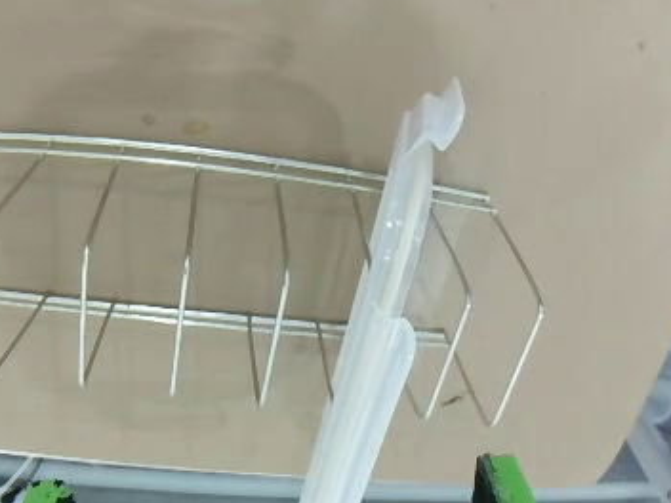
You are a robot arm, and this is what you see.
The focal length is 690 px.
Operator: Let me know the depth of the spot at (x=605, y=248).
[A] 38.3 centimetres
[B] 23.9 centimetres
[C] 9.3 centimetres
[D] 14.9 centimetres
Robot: A
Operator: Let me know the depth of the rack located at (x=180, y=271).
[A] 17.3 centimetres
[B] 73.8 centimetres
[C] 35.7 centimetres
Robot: C
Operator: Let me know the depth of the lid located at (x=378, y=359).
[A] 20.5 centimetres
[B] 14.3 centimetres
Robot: A
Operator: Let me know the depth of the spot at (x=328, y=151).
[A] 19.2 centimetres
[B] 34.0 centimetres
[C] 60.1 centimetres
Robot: B
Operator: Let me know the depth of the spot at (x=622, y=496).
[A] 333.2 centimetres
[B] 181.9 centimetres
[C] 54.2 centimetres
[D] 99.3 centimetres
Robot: B
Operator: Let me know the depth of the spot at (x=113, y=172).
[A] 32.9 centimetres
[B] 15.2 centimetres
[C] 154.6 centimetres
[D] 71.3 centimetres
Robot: A
